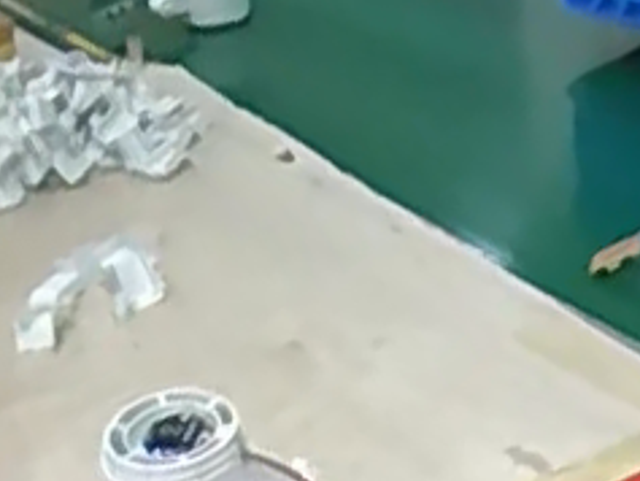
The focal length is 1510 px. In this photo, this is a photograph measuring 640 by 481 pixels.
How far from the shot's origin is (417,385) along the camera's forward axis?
714 mm

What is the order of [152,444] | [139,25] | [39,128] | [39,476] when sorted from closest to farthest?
[152,444] → [39,476] → [39,128] → [139,25]

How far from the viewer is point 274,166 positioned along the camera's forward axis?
945 mm

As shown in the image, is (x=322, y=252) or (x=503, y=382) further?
(x=322, y=252)

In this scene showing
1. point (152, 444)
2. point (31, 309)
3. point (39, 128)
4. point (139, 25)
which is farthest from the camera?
point (139, 25)

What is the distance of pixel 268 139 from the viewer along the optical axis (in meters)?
0.977

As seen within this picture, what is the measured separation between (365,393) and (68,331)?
17.8cm

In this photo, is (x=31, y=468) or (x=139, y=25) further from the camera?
(x=139, y=25)

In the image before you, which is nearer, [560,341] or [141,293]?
[560,341]

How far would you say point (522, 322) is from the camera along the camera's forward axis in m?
0.729

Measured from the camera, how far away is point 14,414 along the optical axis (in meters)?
0.725

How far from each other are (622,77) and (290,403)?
50.7 cm

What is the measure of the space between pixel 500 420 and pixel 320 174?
0.312 metres

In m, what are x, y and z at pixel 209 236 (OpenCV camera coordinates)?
(-0.066, -0.002, 0.892)

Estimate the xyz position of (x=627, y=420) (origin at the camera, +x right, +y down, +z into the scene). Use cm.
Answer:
(13.1, 7.6, 64.9)

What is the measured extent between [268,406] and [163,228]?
0.234m

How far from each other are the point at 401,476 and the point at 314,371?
11.2 cm

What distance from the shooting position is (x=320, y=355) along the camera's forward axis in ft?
2.465

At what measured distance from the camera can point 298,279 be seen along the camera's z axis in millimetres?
818

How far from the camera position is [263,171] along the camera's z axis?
37.20 inches

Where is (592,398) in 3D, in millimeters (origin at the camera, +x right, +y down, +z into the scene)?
(119, 69, 665)

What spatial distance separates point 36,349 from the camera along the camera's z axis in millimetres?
774

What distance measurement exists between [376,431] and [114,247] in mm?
234
